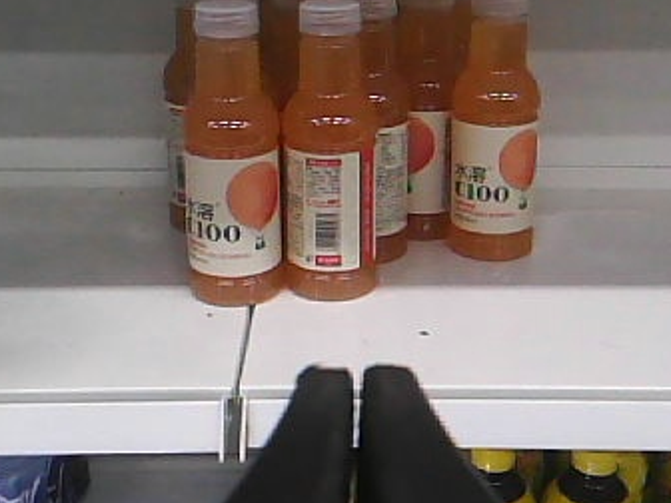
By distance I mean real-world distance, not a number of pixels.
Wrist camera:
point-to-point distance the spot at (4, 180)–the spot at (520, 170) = 17.8 inches
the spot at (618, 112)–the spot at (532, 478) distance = 13.2 inches
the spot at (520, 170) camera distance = 27.8 inches
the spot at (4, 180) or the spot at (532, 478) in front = the spot at (532, 478)
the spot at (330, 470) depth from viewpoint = 3.6 inches
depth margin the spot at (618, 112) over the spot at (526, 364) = 10.1 inches
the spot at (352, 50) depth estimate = 24.5 inches
